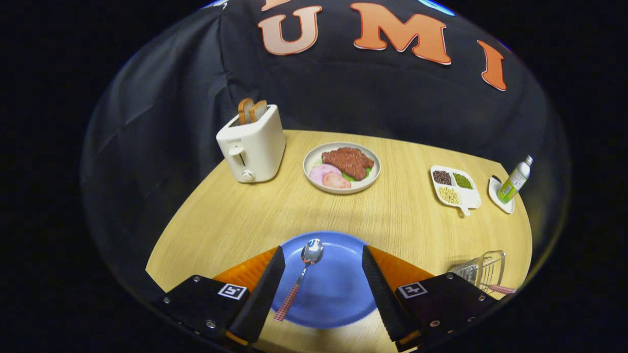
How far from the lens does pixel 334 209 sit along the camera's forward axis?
34.7 cm

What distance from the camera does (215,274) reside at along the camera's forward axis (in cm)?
23.2

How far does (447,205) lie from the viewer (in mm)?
307

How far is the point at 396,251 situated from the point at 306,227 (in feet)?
0.601

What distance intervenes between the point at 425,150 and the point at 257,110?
55.6 cm

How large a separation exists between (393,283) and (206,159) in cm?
97.3

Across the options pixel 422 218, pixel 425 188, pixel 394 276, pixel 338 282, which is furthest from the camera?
pixel 425 188

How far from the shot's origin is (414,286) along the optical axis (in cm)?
5.7

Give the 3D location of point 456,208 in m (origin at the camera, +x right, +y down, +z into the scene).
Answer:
(0.343, 0.087, 0.292)

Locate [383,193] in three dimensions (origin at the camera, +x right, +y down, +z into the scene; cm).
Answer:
(16.1, 4.5, 36.8)

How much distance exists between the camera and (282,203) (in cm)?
37.3

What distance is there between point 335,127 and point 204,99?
2.190 ft

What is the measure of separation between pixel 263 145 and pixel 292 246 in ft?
0.827

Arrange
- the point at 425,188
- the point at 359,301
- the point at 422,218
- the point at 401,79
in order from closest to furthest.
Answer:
the point at 359,301
the point at 422,218
the point at 425,188
the point at 401,79

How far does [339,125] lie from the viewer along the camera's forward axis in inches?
27.82

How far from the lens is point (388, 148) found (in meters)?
0.523

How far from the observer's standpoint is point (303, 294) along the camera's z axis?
0.205 meters

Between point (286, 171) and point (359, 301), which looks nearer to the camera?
point (359, 301)

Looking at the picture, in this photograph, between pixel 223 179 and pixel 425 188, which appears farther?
pixel 223 179

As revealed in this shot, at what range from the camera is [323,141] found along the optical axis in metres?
0.586

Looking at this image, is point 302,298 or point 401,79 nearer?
point 302,298

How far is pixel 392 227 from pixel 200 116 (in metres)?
0.919

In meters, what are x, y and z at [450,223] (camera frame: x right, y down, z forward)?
(0.301, 0.117, 0.268)
